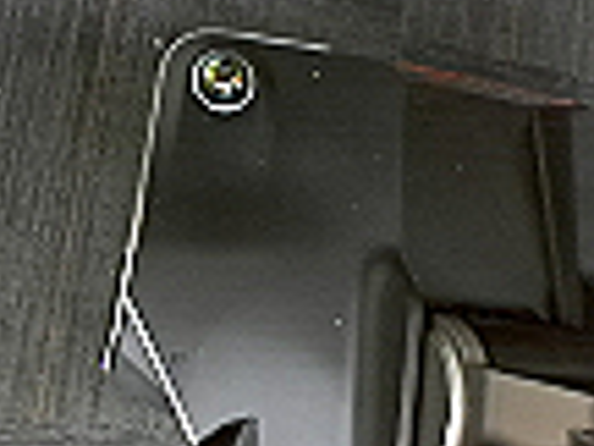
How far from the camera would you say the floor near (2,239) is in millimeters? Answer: Approximately 639 mm.
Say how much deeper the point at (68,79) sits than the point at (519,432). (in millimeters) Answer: Approximately 384 mm.
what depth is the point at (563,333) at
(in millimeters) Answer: Approximately 383 mm.
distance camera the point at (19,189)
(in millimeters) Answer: Approximately 648 mm.
